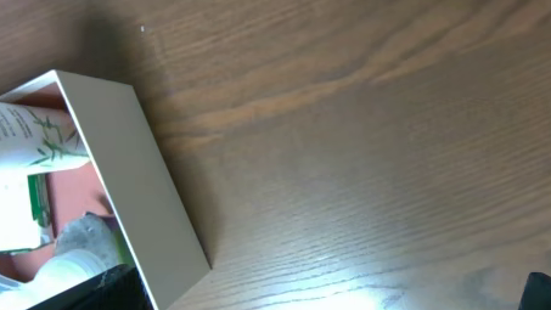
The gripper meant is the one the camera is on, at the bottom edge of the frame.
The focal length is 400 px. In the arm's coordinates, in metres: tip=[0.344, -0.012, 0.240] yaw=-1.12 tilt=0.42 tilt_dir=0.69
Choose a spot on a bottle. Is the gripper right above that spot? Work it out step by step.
Bottle: pixel (4, 137)
Going straight down, the gripper lands at: (358, 192)
Offset right in the picture ≈ -0.226 m
Offset up in the picture ≈ 0.045 m
Picture right, in the arm's axes = (cos(yaw), sin(yaw)) = (cos(-1.12), sin(-1.12)) = (0.436, -0.900)
Picture up, in the arm's axes = (-sin(yaw), cos(yaw)) = (0.900, 0.436)
Move = offset right × picture right + offset up × picture up = -0.226 × (0.436, -0.900) + 0.045 × (0.900, 0.436) = (-0.058, 0.223) m
Target = tip + move = (0.344, -0.012) + (-0.058, 0.223) = (0.286, 0.211) m
Length of the move = √((-0.058)² + 0.223²) = 0.230 m
Lined up (within 0.02 m)? 0.230 ≥ 0.02, so no
